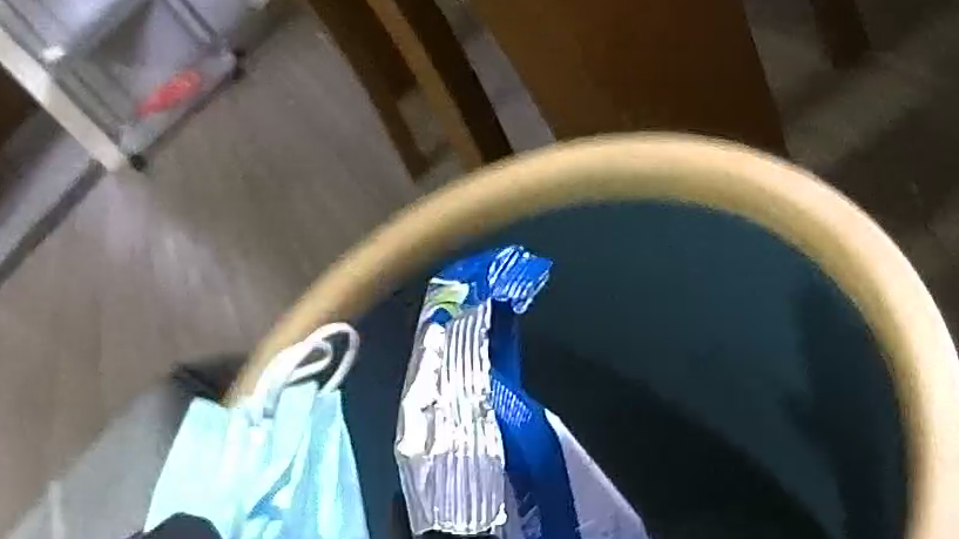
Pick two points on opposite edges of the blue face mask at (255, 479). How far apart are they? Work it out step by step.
Physical size ≈ 5.3 cm
Opposite edges: (156, 485), (357, 474)
Apparent size = √((357 - 156)² + (485 - 474)²) = 201 px
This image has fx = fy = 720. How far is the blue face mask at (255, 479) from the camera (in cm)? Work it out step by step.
Distance from the camera = focal length · physical size / apparent size = 720 · 5.3 / 201 = 19.0 cm
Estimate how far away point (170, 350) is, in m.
0.911
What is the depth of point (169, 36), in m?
1.490
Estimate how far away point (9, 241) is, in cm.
193.0
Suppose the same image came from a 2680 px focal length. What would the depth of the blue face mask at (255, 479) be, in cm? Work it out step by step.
Distance from the camera = focal length · physical size / apparent size = 2680 · 5.3 / 201 = 70.7 cm
